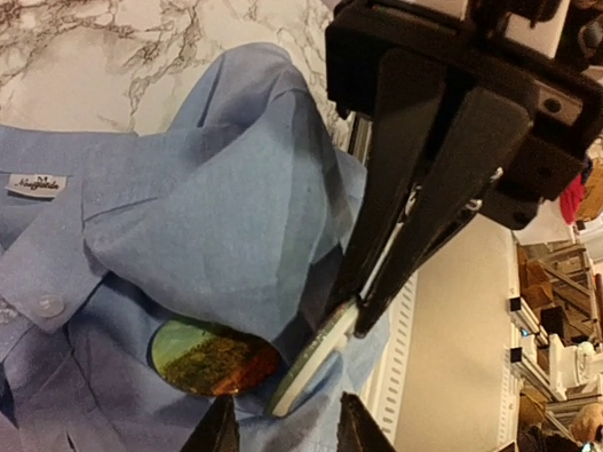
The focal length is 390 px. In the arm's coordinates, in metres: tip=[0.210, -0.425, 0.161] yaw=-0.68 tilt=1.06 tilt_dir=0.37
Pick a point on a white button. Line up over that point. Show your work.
White button: at (52, 307)
Where the gripper would land: (287, 412)
Offset right in the image ≈ -0.048 m
Offset up in the image ≈ 0.032 m
Image right, in the arm's axes = (cos(yaw), sin(yaw)) = (cos(-0.68), sin(-0.68)) = (0.778, -0.629)
Image up, in the arm's axes = (-sin(yaw), cos(yaw)) = (0.629, 0.778)
Move = offset right × image right + offset up × image up = -0.048 × (0.778, -0.629) + 0.032 × (0.629, 0.778) = (-0.017, 0.055) m
Goal = tip + move = (0.210, -0.425) + (-0.017, 0.055) = (0.193, -0.370) m
Distance to move = √((-0.017)² + 0.055²) = 0.058 m
Lined up before the move (within 0.02 m)? 0.058 ≥ 0.02, so no
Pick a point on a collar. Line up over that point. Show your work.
Collar: at (46, 274)
Where the gripper would land: (287, 412)
Offset right in the image ≈ -0.052 m
Offset up in the image ≈ 0.047 m
Image right, in the arm's axes = (cos(yaw), sin(yaw)) = (cos(-0.68), sin(-0.68)) = (0.778, -0.629)
Image up, in the arm's axes = (-sin(yaw), cos(yaw)) = (0.629, 0.778)
Move = offset right × image right + offset up × image up = -0.052 × (0.778, -0.629) + 0.047 × (0.629, 0.778) = (-0.011, 0.069) m
Goal = tip + move = (0.210, -0.425) + (-0.011, 0.069) = (0.199, -0.356) m
Distance to move = √((-0.011)² + 0.069²) = 0.070 m
Lined up before the move (within 0.02 m)? 0.070 ≥ 0.02, so no
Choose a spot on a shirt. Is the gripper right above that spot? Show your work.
Shirt: at (216, 219)
Where the gripper would land: (287, 412)
Offset right in the image ≈ -0.019 m
Offset up in the image ≈ 0.053 m
Image right, in the arm's axes = (cos(yaw), sin(yaw)) = (cos(-0.68), sin(-0.68)) = (0.778, -0.629)
Image up, in the arm's axes = (-sin(yaw), cos(yaw)) = (0.629, 0.778)
Move = offset right × image right + offset up × image up = -0.019 × (0.778, -0.629) + 0.053 × (0.629, 0.778) = (0.019, 0.053) m
Goal = tip + move = (0.210, -0.425) + (0.019, 0.053) = (0.229, -0.372) m
Distance to move = √(0.019² + 0.053²) = 0.056 m
Lined up (within 0.02 m)? 0.056 ≥ 0.02, so no
